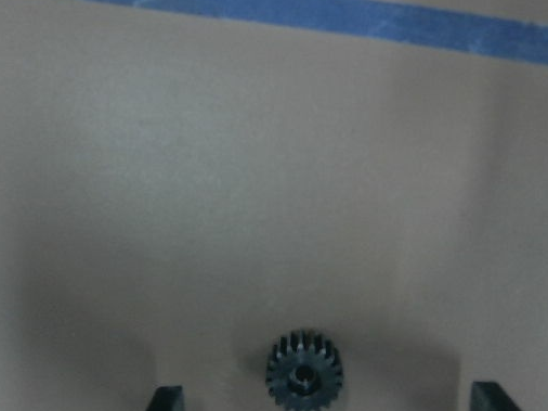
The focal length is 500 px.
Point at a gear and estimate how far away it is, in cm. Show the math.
Position in the image: (302, 368)
Opposite edges: (266, 372), (342, 372)
Span in the image = 342 - 266 = 76 px
Real span: about 2.2 cm
Depth = focal length * real span / span in the image = 500 * 2.2 / 76 = 14.5 cm
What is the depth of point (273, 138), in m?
0.140
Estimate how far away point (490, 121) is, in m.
0.138
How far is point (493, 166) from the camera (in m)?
0.140
